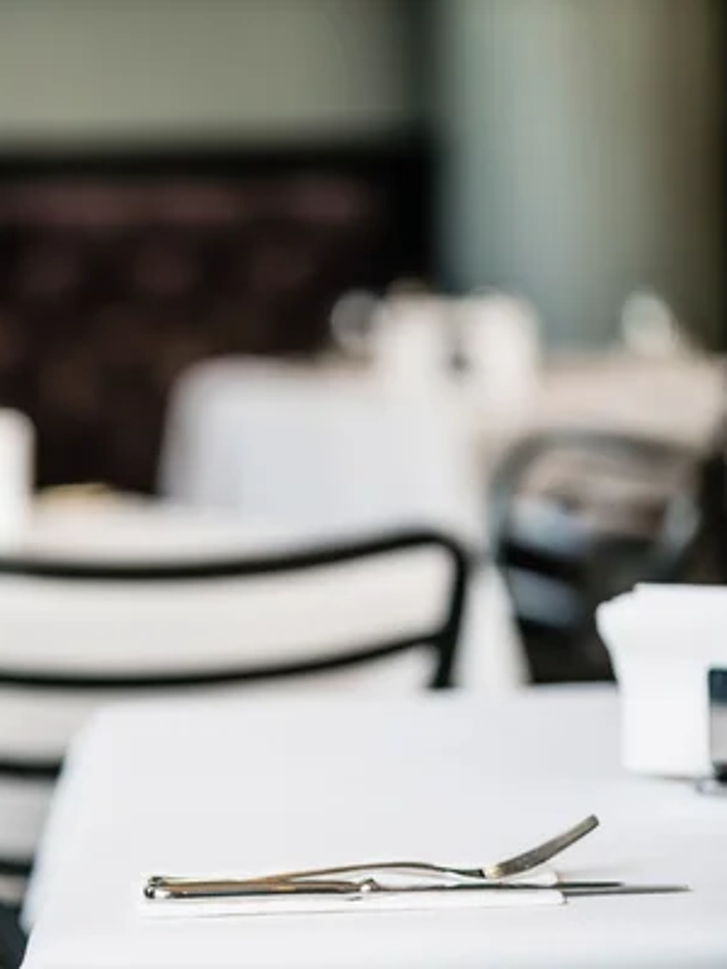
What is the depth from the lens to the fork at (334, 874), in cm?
192.9
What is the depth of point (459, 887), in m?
1.903
